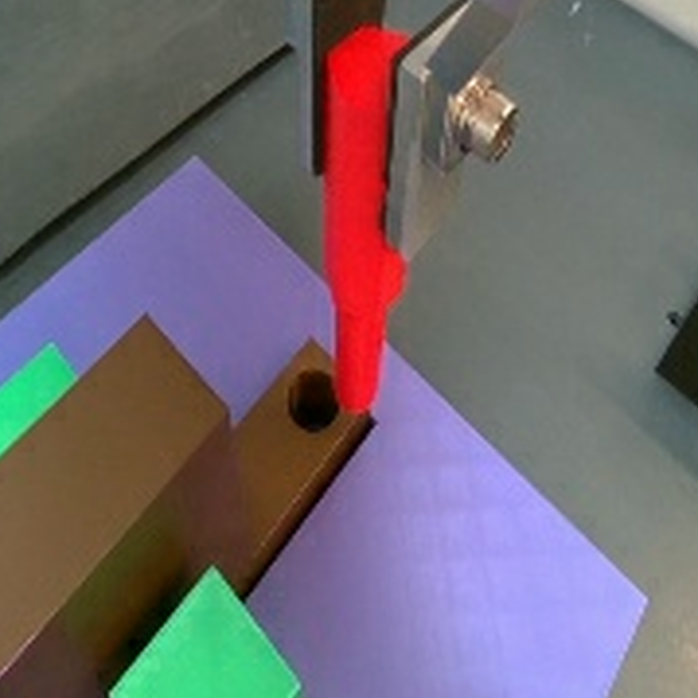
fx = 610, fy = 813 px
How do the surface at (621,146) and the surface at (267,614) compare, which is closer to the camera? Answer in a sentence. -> That's the surface at (267,614).
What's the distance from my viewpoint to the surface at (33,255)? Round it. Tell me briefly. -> Somewhere near 32cm.
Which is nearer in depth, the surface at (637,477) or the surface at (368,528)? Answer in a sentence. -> The surface at (368,528) sits closer.
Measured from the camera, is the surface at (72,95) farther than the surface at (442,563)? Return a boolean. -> True
